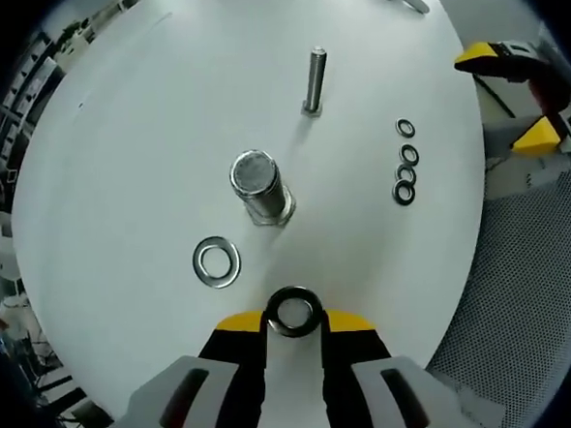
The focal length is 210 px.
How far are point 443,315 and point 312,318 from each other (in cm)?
12.4

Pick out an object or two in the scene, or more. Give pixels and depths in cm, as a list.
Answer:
- shiny washer (217, 261): 13.9 cm
- dark washer (293, 311): 12.5 cm
- thin stud (314, 79): 11.2 cm
- white table (143, 131): 15.9 cm
- big fat stud (258, 186): 7.3 cm

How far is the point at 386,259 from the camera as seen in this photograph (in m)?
0.13

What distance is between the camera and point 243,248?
0.458 feet

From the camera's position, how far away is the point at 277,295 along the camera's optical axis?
0.12 m

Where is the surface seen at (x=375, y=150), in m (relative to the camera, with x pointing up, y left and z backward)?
(0.051, -0.071, -0.147)

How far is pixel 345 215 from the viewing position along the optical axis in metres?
0.14

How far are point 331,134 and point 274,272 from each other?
0.369ft

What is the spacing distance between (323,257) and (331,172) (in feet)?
0.20

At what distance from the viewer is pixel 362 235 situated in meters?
0.14

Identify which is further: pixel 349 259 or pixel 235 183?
pixel 349 259

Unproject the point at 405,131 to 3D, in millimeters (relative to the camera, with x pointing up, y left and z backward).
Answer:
(75, -107, -149)

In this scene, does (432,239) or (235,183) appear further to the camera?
(432,239)

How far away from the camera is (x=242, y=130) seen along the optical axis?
15.3 centimetres

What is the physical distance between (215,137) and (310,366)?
0.20 metres

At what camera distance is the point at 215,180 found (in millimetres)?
147

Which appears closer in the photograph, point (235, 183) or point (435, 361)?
point (235, 183)

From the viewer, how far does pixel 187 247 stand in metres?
0.14
